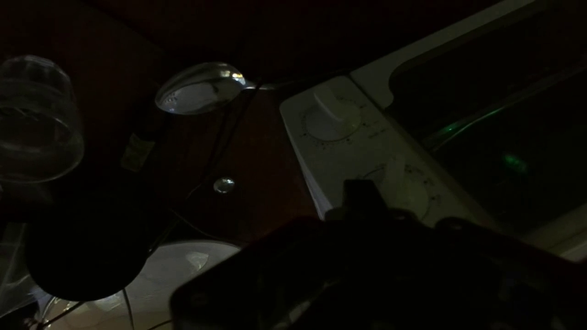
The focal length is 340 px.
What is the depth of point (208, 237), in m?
0.344
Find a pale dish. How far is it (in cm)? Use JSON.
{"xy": [183, 271], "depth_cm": 40.2}
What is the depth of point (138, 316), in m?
0.412
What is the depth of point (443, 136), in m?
0.225
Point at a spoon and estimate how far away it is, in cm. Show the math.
Location: (199, 90)
Opposite edges: (160, 108), (238, 71)
Apparent size = √((238 - 160)² + (108 - 71)²) = 86 px
Physical size ≈ 5.9 cm
Distance from the camera = focal length · physical size / apparent size = 340 · 5.9 / 86 = 23.3 cm
